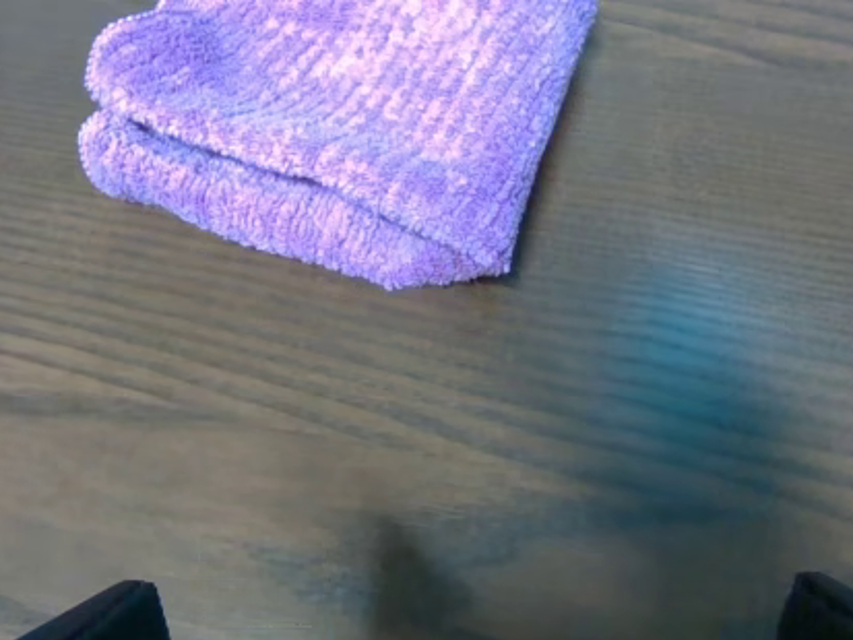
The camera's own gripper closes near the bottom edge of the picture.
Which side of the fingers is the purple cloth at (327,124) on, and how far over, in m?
0.042 left
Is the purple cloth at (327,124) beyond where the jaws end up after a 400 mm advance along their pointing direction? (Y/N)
N
